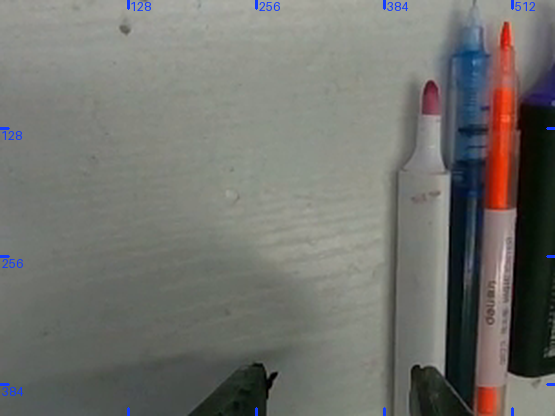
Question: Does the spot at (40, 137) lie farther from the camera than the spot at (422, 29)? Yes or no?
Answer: No

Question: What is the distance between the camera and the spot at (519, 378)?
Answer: The estimated depth of the spot at (519, 378) from the camera is 19.4 centimetres.

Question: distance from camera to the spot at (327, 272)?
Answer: Looking through the camera, the spot at (327, 272) is about 16.7 centimetres away.

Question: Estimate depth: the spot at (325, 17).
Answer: Along the camera's viewing axis, the spot at (325, 17) is 15.6 centimetres out.

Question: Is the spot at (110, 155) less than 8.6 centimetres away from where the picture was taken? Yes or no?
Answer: No

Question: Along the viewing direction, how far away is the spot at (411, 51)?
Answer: The spot at (411, 51) lies at roughly 16.5 centimetres from the camera.

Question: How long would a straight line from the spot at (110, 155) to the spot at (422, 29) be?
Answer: The spot at (422, 29) lies at a distance from the spot at (110, 155) of about 7.5 centimetres.

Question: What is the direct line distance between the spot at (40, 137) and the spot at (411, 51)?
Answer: The actual distance between the spot at (40, 137) and the spot at (411, 51) is close to 8.1 centimetres.

